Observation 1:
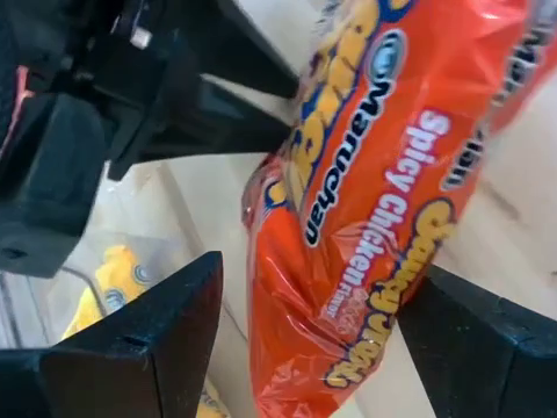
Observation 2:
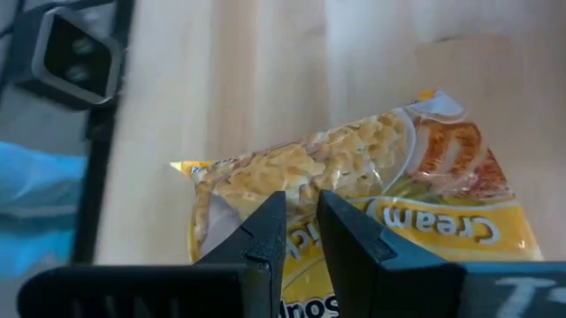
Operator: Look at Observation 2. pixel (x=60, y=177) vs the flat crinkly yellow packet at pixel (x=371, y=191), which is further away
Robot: pixel (x=60, y=177)
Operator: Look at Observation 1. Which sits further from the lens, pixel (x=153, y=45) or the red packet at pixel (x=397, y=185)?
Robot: pixel (x=153, y=45)
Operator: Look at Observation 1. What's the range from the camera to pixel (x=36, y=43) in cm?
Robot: 12.3 centimeters
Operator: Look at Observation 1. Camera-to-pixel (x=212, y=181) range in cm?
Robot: 22.6 centimeters
